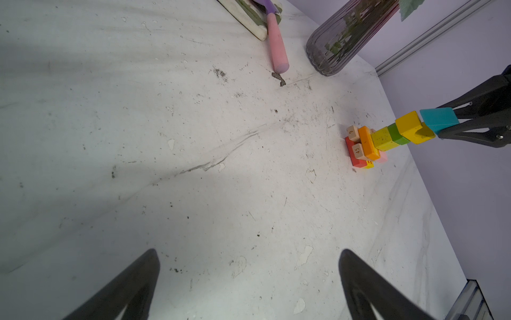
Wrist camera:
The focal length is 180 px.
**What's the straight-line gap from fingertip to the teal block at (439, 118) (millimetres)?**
352mm.

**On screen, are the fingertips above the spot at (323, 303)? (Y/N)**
Y.

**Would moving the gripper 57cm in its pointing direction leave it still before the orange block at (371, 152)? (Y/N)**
N.

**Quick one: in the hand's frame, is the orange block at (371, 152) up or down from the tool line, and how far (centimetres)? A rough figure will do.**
Down 5cm.

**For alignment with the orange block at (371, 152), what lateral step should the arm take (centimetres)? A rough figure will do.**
Right 22cm.

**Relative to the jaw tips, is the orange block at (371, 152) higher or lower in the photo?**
Higher.

